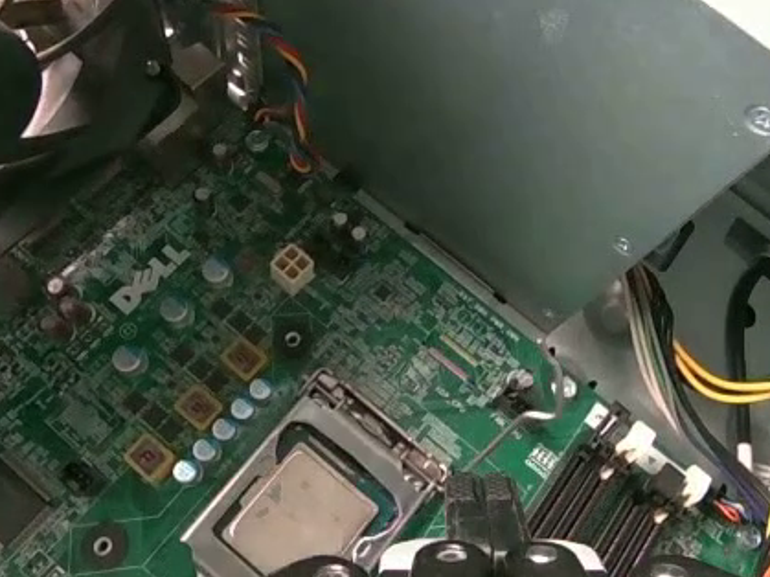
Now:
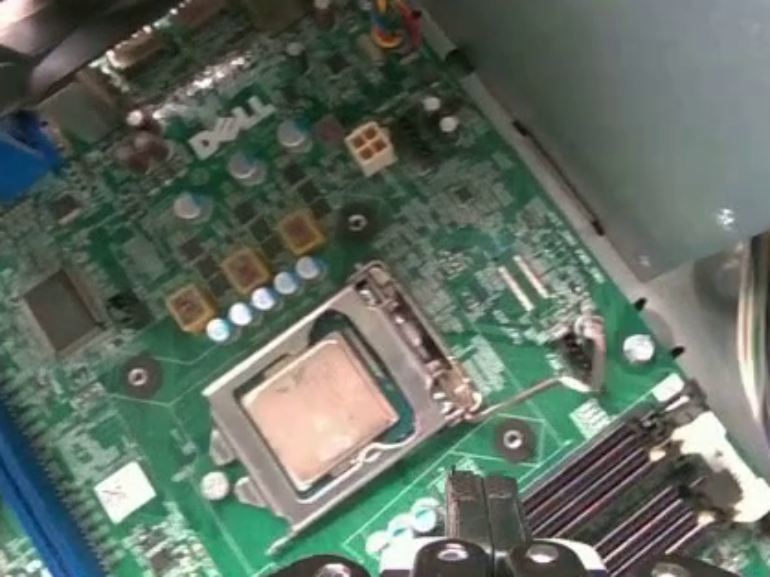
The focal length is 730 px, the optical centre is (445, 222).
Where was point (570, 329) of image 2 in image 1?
[504, 386]
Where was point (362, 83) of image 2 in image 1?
[268, 215]
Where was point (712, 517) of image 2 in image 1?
[665, 512]
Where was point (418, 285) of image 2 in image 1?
[363, 382]
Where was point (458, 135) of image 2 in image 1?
[366, 242]
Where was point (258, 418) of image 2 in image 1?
[243, 547]
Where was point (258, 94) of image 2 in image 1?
[170, 243]
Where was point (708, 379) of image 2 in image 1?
[623, 400]
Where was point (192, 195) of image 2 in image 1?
[127, 348]
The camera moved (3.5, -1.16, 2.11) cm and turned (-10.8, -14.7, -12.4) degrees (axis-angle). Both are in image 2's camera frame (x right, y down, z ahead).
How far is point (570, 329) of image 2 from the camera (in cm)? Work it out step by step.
In image 1: (504, 386)
Lens distortion: small
Corrected for the turn = (504, 386) rotated by (10.8, 14.7, 12.4) degrees = (672, 280)
Shift in x = 672 - 570 = 102 px
Pixels from centre = 672 - 445 = 227 px
Depth = (focal length · move right - pixels from centre · move ahead) / shift = (730 · 3.5 - 227 · 2.11) / 102 = (2555 - 478.97) / 102 = 2076.03 / 102 = 20.4 cm
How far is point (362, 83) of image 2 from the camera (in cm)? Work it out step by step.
In image 1: (268, 215)
Lens distortion: small
Corrected for the turn = (268, 215) rotated by (10.8, 14.7, 12.4) degrees = (476, 60)
Shift in x = 476 - 362 = 114 px
Pixels from centre = 476 - 445 = 31 px
Depth = (focal length · move right - pixels from centre · move ahead) / shift = (730 · 3.5 - 31 · 2.11) / 114 = (2555 - 65.41) / 114 = 2489.59 / 114 = 21.8 cm
